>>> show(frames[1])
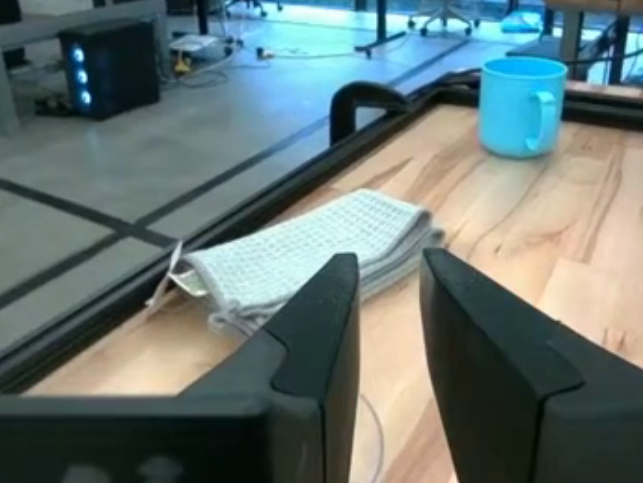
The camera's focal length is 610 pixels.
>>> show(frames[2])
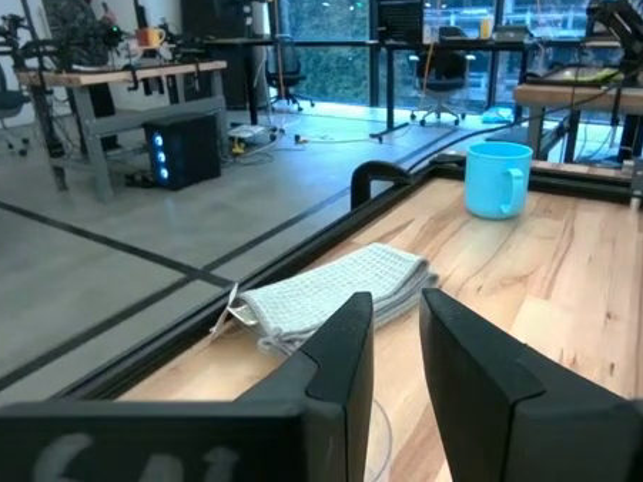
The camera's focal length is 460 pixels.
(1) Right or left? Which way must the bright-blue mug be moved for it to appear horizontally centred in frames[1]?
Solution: left
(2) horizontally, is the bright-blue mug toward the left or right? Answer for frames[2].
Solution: right
